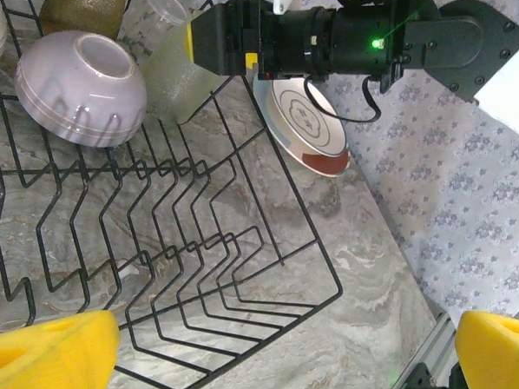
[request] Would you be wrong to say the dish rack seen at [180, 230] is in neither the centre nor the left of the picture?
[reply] yes
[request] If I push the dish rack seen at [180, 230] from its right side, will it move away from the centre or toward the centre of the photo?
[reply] away from the centre
